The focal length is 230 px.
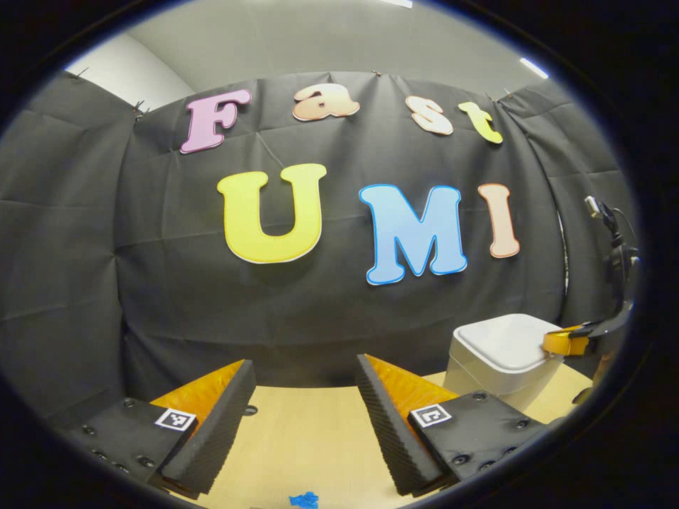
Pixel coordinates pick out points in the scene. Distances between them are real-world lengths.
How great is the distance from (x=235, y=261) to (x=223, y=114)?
690 mm

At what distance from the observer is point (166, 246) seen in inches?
23.66

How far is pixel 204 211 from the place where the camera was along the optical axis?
2.066 ft

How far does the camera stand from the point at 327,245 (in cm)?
66.9

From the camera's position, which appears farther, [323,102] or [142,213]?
[323,102]

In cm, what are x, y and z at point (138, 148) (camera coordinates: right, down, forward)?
(-85.0, -55.8, 59.0)

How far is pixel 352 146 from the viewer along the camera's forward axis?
696mm

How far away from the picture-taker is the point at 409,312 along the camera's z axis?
69.6 cm

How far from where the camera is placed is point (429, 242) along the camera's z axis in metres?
0.71

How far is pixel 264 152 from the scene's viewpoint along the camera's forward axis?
66.4 centimetres

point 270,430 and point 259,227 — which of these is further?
point 259,227

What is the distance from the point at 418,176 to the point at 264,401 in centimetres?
98.0

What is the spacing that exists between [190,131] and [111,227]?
0.56 m

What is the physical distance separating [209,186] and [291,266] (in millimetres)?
421

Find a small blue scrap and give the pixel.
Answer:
[303, 500]

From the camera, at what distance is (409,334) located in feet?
2.28

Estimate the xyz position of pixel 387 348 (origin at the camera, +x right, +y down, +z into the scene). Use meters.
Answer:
(0.173, 0.350, 0.683)
